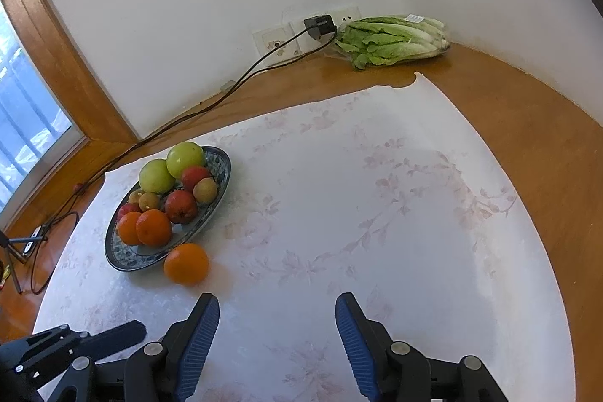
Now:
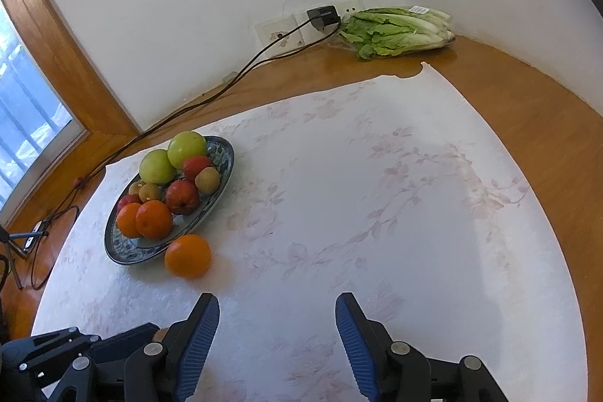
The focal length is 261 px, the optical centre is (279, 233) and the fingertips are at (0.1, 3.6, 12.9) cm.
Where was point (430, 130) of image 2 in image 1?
[422, 141]
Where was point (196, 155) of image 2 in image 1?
[194, 166]
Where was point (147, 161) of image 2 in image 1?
[146, 170]
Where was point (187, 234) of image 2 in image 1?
[186, 242]
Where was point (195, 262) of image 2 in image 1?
[193, 269]
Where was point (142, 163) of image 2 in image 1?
[142, 172]
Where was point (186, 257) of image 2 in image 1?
[184, 265]
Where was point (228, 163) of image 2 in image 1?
[225, 174]
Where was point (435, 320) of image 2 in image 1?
[425, 326]
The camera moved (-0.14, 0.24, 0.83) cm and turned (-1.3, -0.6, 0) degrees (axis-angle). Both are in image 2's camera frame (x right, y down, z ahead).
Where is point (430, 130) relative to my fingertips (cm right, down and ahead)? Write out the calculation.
Same point in image 1: (422, 141)
Lens distortion: too large to triangulate
Depth by eye ~ 19.0 cm
Right of the camera ~ 13.3 cm
Down from the camera ~ -9.1 cm
From the fingertips = (right, down, depth) - fingertips = (13.3, -9.1, 19.0) - (0.1, 3.6, 12.9) = (13.2, -12.7, 6.1) cm
Between the fingers? no
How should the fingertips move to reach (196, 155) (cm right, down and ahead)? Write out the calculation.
Same point in image 1: (194, 166)
Lens distortion: small
Without the rotation = (194, 166) rotated by (1.3, 0.6, 0) degrees = (197, 160)
Parallax in y = 160 - 155 = 5 px, too small to triangulate
Depth by eye ~ 25.0 cm
Right of the camera ~ -8.6 cm
Down from the camera ~ -8.0 cm
From the fingertips = (right, down, depth) - fingertips = (-8.6, -8.0, 25.0) - (0.1, 3.6, 12.9) = (-8.7, -11.6, 12.1) cm
Between the fingers? no
